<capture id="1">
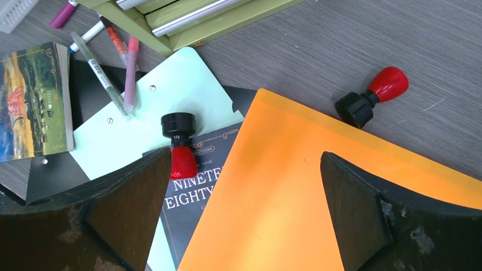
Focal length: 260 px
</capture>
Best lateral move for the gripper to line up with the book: left.
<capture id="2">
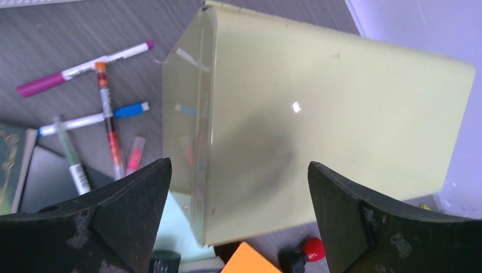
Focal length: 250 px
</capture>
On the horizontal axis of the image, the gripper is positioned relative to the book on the right.
